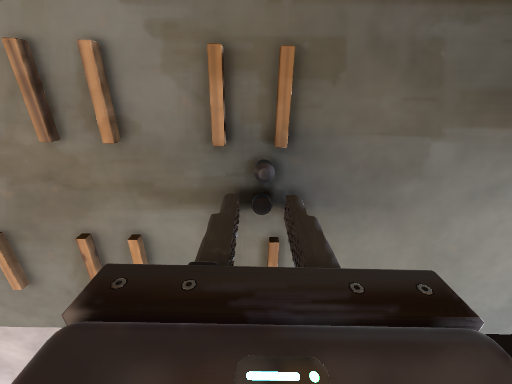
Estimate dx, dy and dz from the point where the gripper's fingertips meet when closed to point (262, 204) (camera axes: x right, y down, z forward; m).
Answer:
(0.000, -0.002, -0.004)

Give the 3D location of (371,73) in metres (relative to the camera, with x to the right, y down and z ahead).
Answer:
(0.069, -0.071, 0.135)

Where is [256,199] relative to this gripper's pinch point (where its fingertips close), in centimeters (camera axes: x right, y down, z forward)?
(-0.4, -0.5, -0.3)

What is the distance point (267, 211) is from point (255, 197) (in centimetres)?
1.3

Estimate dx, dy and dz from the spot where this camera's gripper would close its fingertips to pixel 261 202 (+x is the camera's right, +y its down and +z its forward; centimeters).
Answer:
(0.0, -0.3, -0.5)

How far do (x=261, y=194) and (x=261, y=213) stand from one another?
1.4cm

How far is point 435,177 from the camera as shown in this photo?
16.2 cm

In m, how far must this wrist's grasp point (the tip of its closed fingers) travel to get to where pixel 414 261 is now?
0.144

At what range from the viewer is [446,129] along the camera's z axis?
148mm

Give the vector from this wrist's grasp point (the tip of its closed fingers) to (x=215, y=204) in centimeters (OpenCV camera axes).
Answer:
(-3.5, -0.1, 0.7)

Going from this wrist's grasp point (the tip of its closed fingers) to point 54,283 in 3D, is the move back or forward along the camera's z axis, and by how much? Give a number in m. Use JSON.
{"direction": "forward", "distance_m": 0.040}

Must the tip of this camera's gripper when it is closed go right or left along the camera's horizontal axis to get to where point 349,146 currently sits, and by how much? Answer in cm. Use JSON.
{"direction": "right", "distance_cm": 5.9}

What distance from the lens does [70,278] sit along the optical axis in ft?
0.660

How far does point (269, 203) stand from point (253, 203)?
11mm

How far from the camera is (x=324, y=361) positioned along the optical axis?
4.9 cm

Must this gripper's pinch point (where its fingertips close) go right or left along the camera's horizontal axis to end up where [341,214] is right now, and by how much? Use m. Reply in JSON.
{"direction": "right", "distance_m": 0.062}

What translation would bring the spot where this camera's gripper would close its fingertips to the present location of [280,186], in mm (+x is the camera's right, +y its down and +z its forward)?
(14, -14, 1)

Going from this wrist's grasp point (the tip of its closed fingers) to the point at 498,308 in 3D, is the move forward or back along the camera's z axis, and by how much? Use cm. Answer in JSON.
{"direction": "forward", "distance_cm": 5.4}

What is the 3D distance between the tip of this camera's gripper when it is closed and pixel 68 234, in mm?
158

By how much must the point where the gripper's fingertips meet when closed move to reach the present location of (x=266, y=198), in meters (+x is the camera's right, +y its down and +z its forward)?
(0.003, -0.006, -0.003)
